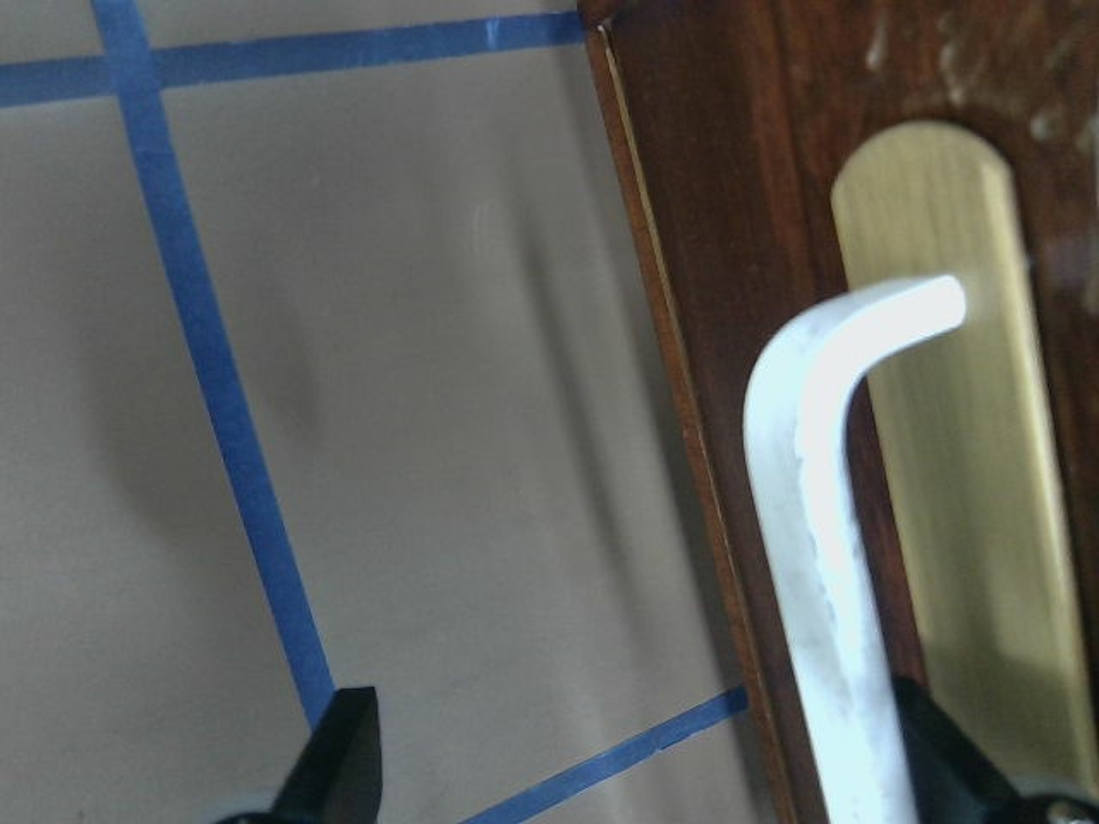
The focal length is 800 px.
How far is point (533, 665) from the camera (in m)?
0.26
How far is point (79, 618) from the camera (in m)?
0.21
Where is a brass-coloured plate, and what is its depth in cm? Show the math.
Location: (924, 196)
Opposite edges: (909, 124), (1029, 774)
Apparent size = √((1029 − 909)² + (774 − 124)²) = 661 px
True size ≈ 12.3 cm
Distance = focal length × true size ÷ apparent size = 800 × 12.3 ÷ 661 = 14.9 cm
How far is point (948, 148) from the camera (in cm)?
13.5
